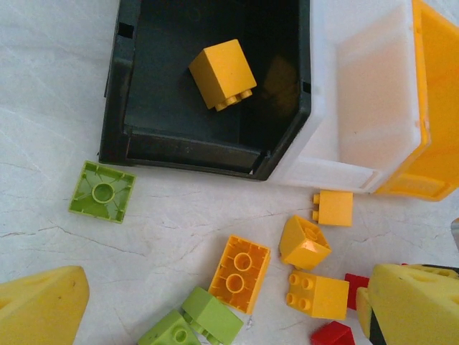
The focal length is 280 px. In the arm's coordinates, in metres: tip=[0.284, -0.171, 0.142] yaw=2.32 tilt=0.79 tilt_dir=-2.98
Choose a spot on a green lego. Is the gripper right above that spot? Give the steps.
Green lego: at (102, 192)
Going straight down, the gripper lands at: (142, 250)
Gap right in the image ≈ -0.030 m
Gap up in the image ≈ 0.039 m
Image right, in the arm's axes = (cos(yaw), sin(yaw)) = (cos(2.32), sin(2.32)) = (-0.681, 0.732)
Image up, in the arm's axes = (-sin(yaw), cos(yaw)) = (-0.732, -0.681)
Move = gap right × image right + gap up × image up = -0.030 × (-0.681, 0.732) + 0.039 × (-0.732, -0.681) = (-0.008, -0.049) m
New position = tip + move = (0.284, -0.171) + (-0.008, -0.049) = (0.276, -0.220) m
Distance to move = √((-0.008)² + (-0.049)²) = 0.050 m
Lined up (within 0.02 m)? 0.050 ≥ 0.02, so no
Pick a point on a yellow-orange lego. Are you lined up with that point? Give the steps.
Yellow-orange lego: at (237, 283)
Going straight down, the gripper lands at: (142, 250)
Gap right in the image ≈ 0.063 m
Gap up in the image ≈ -0.023 m
Image right, in the arm's axes = (cos(yaw), sin(yaw)) = (cos(2.32), sin(2.32)) = (-0.681, 0.732)
Image up, in the arm's axes = (-sin(yaw), cos(yaw)) = (-0.732, -0.681)
Move = gap right × image right + gap up × image up = 0.063 × (-0.681, 0.732) + (-0.023) × (-0.732, -0.681) = (-0.026, 0.062) m
New position = tip + move = (0.284, -0.171) + (-0.026, 0.062) = (0.258, -0.109) m
Distance to move = √((-0.026)² + 0.062²) = 0.067 m
Lined up (within 0.02 m)? 0.067 ≥ 0.02, so no
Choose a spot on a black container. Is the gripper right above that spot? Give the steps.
Black container: at (158, 121)
Going straight down, the gripper lands at: (142, 250)
Gap right in the image ≈ 0.006 m
Gap up in the image ≈ 0.095 m
Image right, in the arm's axes = (cos(yaw), sin(yaw)) = (cos(2.32), sin(2.32)) = (-0.681, 0.732)
Image up, in the arm's axes = (-sin(yaw), cos(yaw)) = (-0.732, -0.681)
Move = gap right × image right + gap up × image up = 0.006 × (-0.681, 0.732) + 0.095 × (-0.732, -0.681) = (-0.074, -0.060) m
New position = tip + move = (0.284, -0.171) + (-0.074, -0.060) = (0.210, -0.231) m
Distance to move = √((-0.074)² + (-0.060)²) = 0.095 m
Lined up (within 0.02 m)? 0.095 ≥ 0.02, so no
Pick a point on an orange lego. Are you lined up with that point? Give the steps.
Orange lego: at (303, 246)
Going straight down, the gripper lands at: (142, 250)
Gap right in the image ≈ 0.122 m
Gap up in the image ≈ 0.001 m
Image right, in the arm's axes = (cos(yaw), sin(yaw)) = (cos(2.32), sin(2.32)) = (-0.681, 0.732)
Image up, in the arm's axes = (-sin(yaw), cos(yaw)) = (-0.732, -0.681)
Move = gap right × image right + gap up × image up = 0.122 × (-0.681, 0.732) + 0.001 × (-0.732, -0.681) = (-0.084, 0.089) m
New position = tip + move = (0.284, -0.171) + (-0.084, 0.089) = (0.200, -0.082) m
Distance to move = √((-0.084)² + 0.089²) = 0.122 m
Lined up (within 0.02 m)? 0.122 ≥ 0.02, so no
